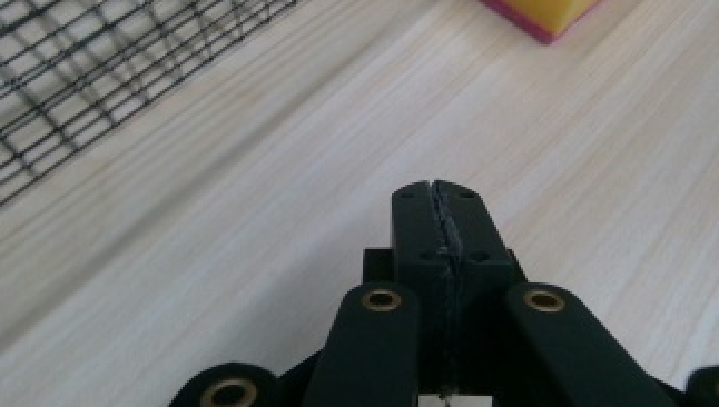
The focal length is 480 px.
(1) So how far is the spot at pixel (521,241) from the spot at pixel (61,401)? [inches]
Solution: 5.4 inches.
(2) So how far is the spot at pixel (107,225) from the spot at pixel (535,372)? [inches]
Solution: 5.4 inches.
(3) So how far is the spot at pixel (221,345) from the spot at pixel (602,265)? [inches]
Solution: 4.6 inches.
(4) closer one? the spot at pixel (221,345) / the spot at pixel (535,372)
Solution: The spot at pixel (535,372).
(5) Ranking the spot at pixel (107,225) and the spot at pixel (61,401) by distance from the camera, which comes out farther?
Solution: The spot at pixel (107,225).
(6) How far away does the spot at pixel (521,241) sit from the point where this was shot? [inches]
Solution: 6.0 inches.
(7) Report the depth value at the spot at pixel (602,265). [inches]
Solution: 5.8 inches.
